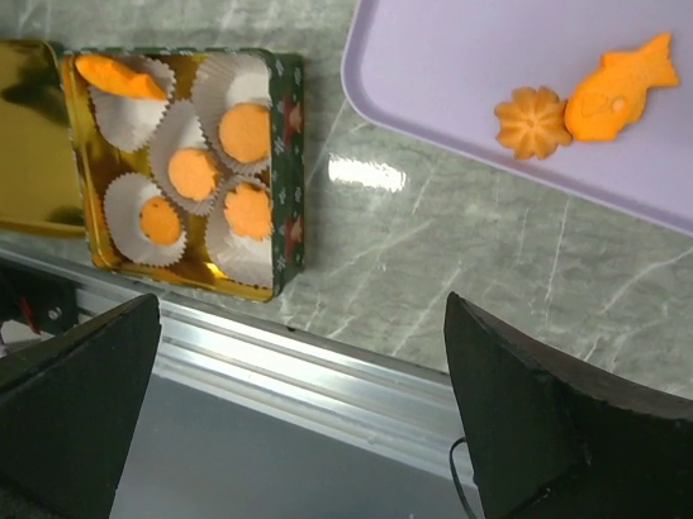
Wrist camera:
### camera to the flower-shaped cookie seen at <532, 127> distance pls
28.9 cm.

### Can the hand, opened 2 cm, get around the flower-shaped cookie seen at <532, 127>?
No.

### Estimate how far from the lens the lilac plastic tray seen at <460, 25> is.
29.7 cm.

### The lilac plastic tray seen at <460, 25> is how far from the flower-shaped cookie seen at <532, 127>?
7.5 cm.

